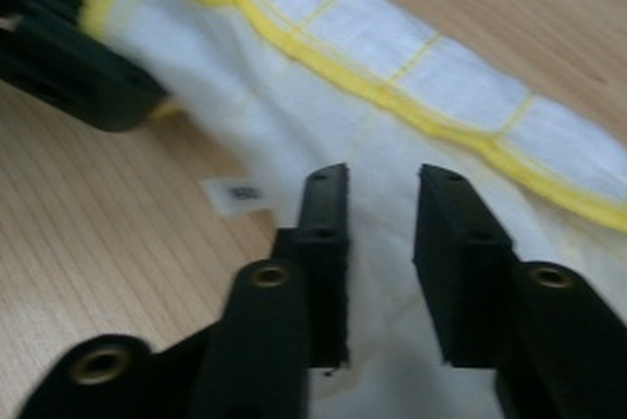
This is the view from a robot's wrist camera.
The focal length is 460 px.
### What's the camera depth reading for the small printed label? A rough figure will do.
Roughly 0.17 meters.

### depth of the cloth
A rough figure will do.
Its depth is about 0.19 meters.

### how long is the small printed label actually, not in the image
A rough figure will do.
close to 0.02 meters

